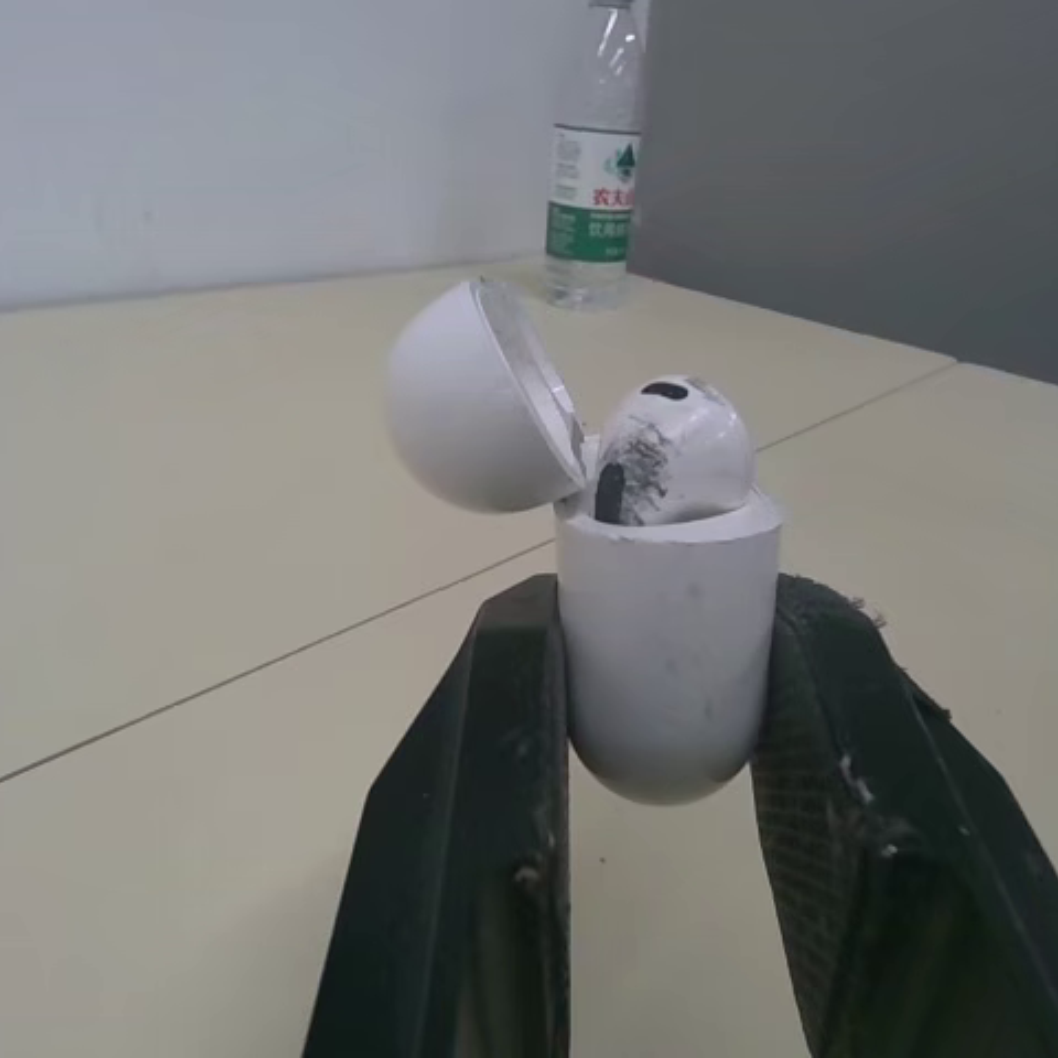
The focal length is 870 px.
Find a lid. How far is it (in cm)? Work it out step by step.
Location: (486, 430)
Edge pixels: (425, 307), (526, 508)
Size in pixels = √((526 - 425)² + (508 - 307)²) = 225 px
True size ≈ 1.9 cm
Distance = focal length × true size / size in pixels = 870 × 1.9 / 225 = 7.3 cm
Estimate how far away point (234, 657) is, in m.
0.252
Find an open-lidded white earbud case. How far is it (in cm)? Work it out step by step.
Location: (666, 530)
Edge pixels: (477, 281), (753, 745)
Size in pixels = √((753 - 477)² + (745 - 281)²) = 540 px
True size ≈ 4.8 cm
Distance = focal length × true size / size in pixels = 870 × 4.8 / 540 = 7.7 cm
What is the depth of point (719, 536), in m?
0.072
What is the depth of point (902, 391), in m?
0.591
